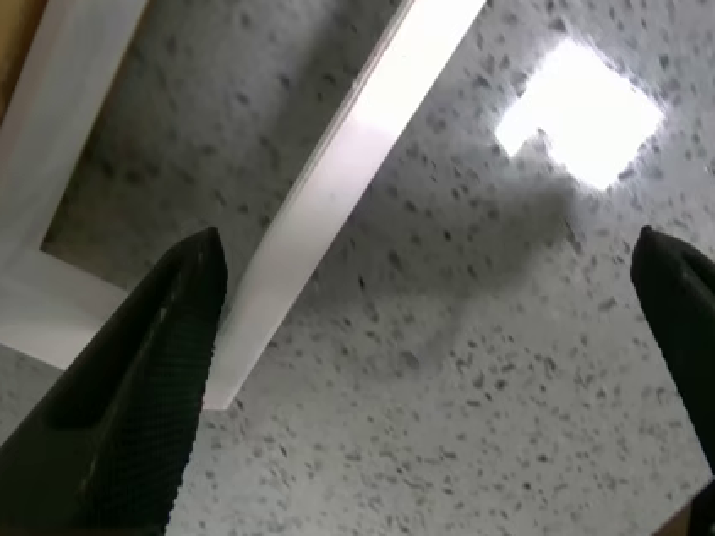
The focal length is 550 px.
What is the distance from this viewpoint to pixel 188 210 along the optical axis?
144 millimetres

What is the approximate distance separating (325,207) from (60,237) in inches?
3.05

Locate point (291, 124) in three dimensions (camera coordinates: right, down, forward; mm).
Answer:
(-16, -35, 136)

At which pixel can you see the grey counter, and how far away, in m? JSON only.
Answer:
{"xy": [567, 360], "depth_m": 0.162}

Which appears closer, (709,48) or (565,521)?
(709,48)

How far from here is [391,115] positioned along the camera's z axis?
0.357 feet

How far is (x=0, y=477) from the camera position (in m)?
0.068

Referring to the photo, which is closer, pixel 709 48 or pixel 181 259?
pixel 181 259

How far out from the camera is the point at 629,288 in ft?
0.501

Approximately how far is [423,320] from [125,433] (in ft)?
0.314

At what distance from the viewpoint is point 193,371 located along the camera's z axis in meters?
0.102

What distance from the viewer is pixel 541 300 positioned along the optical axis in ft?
0.505

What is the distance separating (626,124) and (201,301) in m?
0.111

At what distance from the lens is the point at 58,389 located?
0.260 feet

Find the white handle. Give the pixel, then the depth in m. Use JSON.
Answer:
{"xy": [347, 158], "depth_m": 0.112}

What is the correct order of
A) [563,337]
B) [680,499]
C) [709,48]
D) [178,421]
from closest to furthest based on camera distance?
[178,421]
[709,48]
[563,337]
[680,499]

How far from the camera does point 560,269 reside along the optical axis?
15.0 centimetres

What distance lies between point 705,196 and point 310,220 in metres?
0.107

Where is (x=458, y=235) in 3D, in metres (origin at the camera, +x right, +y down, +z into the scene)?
(0.028, -0.009, 0.146)
